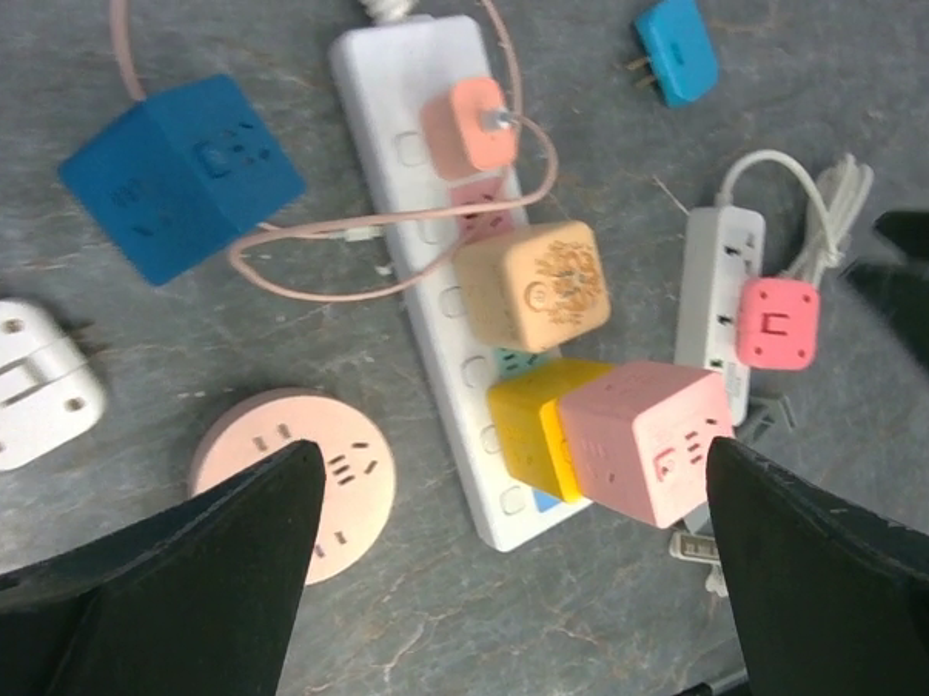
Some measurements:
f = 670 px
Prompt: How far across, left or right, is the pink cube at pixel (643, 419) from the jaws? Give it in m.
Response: 0.056 meters to the right.

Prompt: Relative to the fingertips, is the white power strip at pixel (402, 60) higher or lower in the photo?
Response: Higher.

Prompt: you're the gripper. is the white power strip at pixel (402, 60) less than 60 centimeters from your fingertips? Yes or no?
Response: Yes.

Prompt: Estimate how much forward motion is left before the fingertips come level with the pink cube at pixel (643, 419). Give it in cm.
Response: Roughly 9.0 centimeters.

